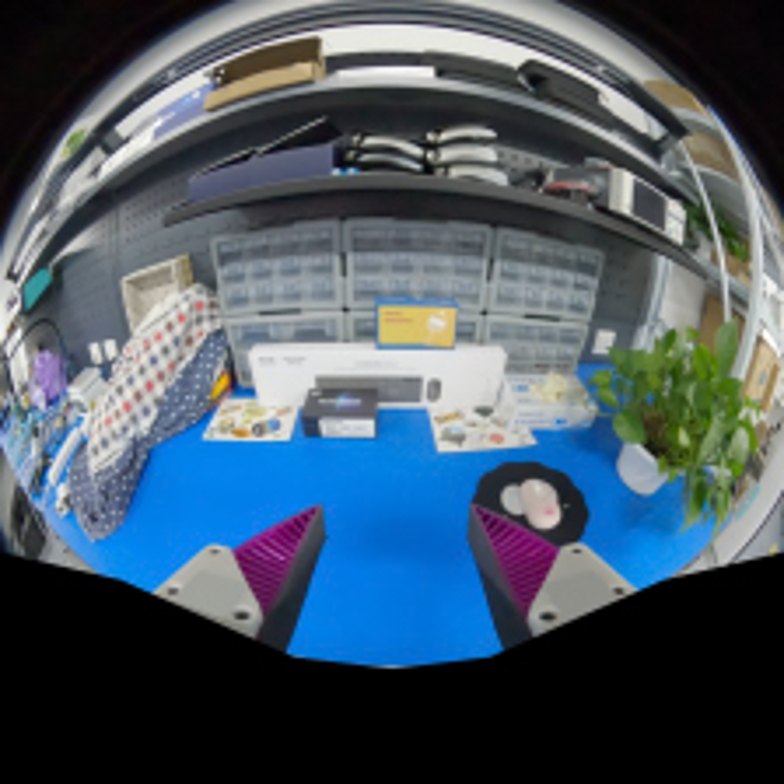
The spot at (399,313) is 219 millimeters above the work surface.
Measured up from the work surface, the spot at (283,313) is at 201 millimeters.
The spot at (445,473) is 0 millimeters above the work surface.
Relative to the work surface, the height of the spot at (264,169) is 503 millimeters.
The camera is 407 millimeters above the work surface.
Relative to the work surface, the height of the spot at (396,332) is 182 millimeters.
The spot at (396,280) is 266 millimeters above the work surface.
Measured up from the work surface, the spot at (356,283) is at 261 millimeters.
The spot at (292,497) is 0 millimeters above the work surface.
